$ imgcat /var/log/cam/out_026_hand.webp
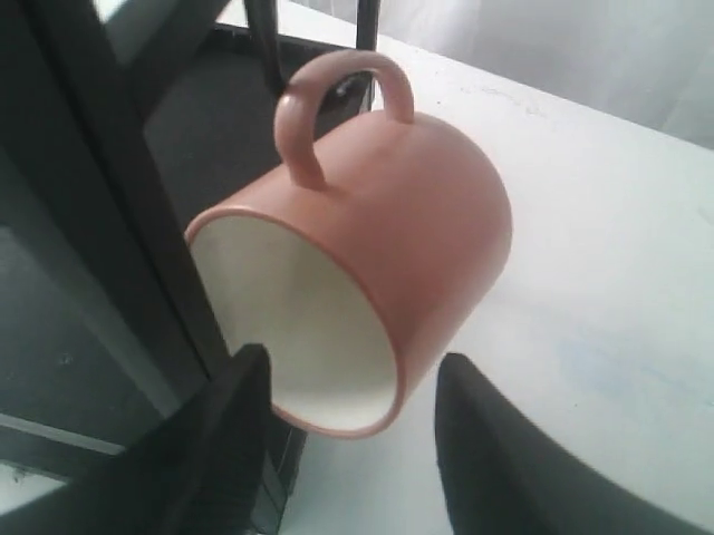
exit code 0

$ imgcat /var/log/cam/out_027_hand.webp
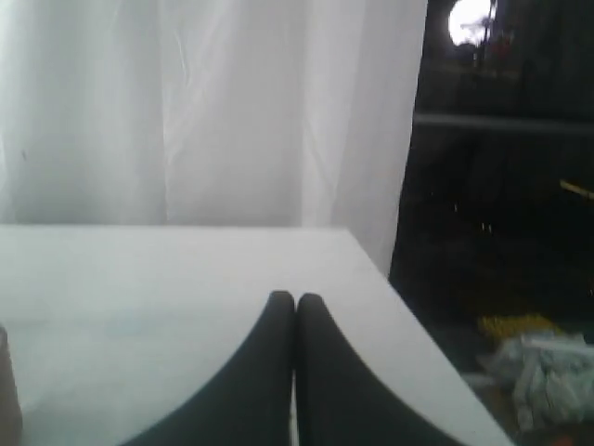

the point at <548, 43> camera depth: 1.600 metres
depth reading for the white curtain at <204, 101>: 0.775 metres
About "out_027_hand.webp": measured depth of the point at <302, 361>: 0.089 metres
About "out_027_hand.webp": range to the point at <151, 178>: 0.802 metres
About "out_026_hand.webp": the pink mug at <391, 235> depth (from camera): 0.157 metres
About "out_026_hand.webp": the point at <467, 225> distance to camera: 0.178 metres
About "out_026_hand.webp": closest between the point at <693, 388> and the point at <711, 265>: the point at <693, 388>
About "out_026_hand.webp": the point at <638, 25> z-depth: 0.571 metres
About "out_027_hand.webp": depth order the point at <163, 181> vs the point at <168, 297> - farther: the point at <163, 181>
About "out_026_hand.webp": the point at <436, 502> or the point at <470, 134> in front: the point at <436, 502>
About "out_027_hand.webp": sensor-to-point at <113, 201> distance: 0.801 metres
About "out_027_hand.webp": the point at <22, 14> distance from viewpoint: 0.687 metres
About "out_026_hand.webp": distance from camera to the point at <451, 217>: 0.173 metres
